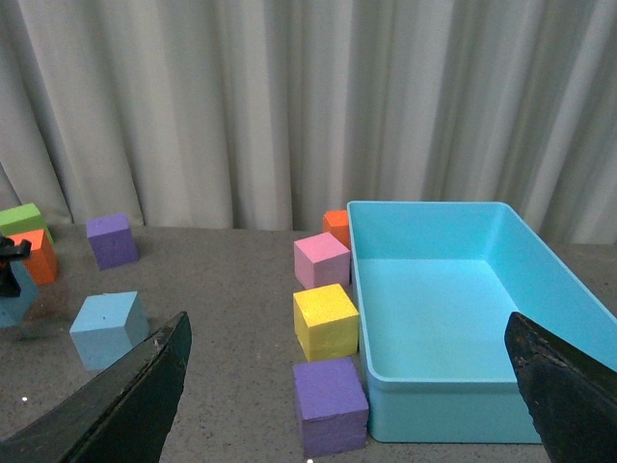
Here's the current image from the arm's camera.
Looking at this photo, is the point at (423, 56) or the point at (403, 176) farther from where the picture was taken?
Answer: The point at (403, 176).
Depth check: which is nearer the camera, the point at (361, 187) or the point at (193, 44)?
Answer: The point at (193, 44).
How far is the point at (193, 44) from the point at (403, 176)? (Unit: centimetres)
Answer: 39.8 centimeters.
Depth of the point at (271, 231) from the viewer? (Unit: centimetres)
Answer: 70.6 centimeters.
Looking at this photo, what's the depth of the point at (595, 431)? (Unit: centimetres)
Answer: 7.2 centimeters.
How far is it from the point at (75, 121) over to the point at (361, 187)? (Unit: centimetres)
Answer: 49.1 centimeters.
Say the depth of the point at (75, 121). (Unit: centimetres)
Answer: 60.7 centimeters.
